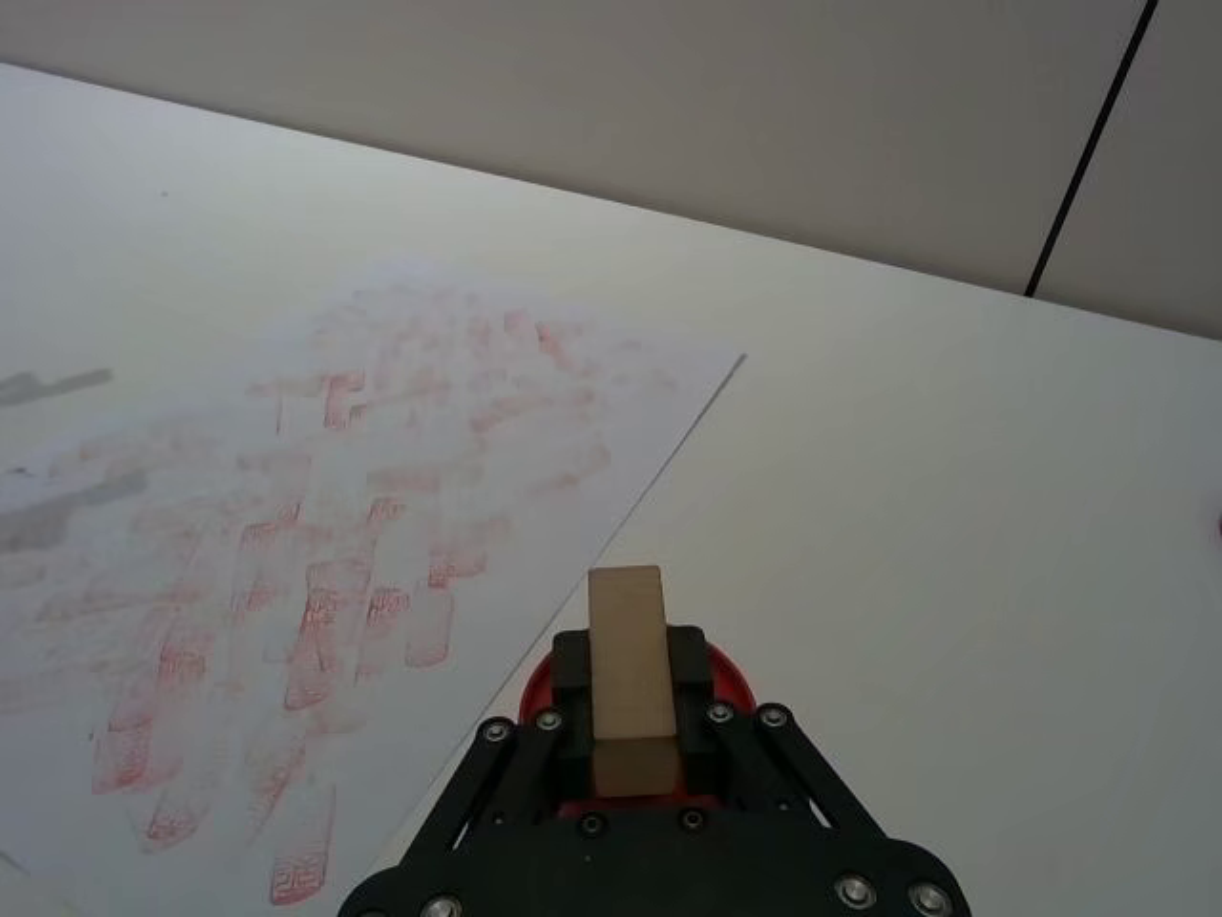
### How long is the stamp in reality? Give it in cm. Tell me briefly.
Looks like 4.8 cm.

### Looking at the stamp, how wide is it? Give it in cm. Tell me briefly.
About 1.7 cm, judging by the image.

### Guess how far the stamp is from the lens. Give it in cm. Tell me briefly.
15.6 cm, roughly.

